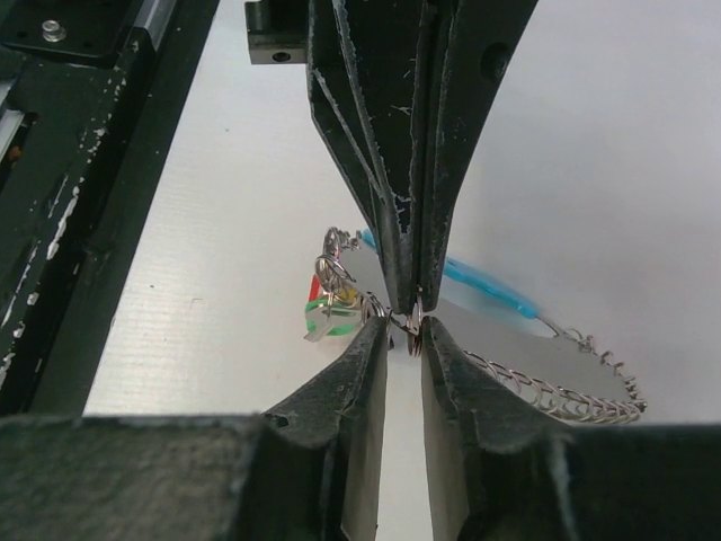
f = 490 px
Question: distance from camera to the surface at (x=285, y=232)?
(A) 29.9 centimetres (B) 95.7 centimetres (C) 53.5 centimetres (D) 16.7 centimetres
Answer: A

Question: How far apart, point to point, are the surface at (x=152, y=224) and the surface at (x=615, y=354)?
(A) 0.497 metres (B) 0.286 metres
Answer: B

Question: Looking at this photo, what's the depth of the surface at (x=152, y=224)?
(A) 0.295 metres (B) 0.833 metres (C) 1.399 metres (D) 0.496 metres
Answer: A

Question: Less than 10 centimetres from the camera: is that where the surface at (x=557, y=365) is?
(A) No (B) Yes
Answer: A

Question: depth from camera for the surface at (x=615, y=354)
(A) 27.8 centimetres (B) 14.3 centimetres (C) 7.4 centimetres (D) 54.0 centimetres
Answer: A

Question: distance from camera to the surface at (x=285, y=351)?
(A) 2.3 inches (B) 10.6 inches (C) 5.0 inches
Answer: B

